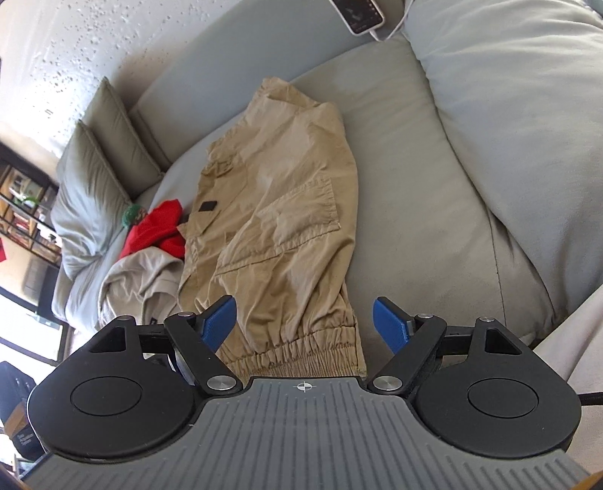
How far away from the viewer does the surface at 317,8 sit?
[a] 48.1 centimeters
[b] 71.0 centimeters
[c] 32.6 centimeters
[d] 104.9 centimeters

a

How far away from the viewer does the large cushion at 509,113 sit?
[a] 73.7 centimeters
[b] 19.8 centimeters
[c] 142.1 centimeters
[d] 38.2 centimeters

b

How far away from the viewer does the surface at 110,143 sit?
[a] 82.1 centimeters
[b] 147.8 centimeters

a

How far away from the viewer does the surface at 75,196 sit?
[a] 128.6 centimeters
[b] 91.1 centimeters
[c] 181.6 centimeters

b

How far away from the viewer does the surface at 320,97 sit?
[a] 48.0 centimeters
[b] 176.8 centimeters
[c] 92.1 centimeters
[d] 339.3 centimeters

a

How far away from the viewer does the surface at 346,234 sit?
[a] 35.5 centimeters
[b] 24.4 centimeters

b

